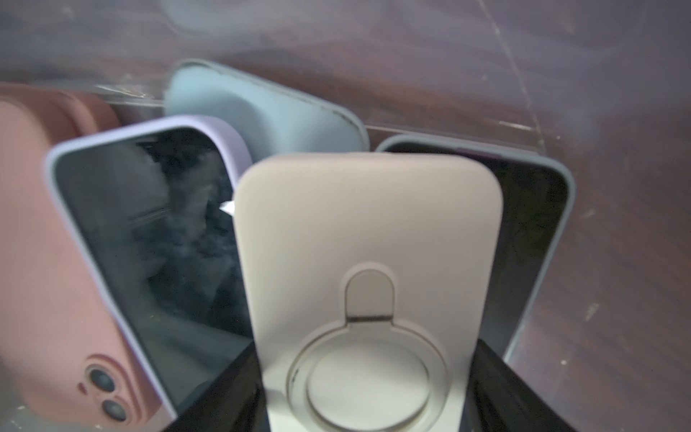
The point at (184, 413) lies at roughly 3 inches from the camera.
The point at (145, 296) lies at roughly 4 inches from the camera.
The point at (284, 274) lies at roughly 3 inches from the camera.
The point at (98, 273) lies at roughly 4 inches from the camera.
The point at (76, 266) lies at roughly 4 inches from the camera.
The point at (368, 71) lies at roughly 4 inches from the camera.
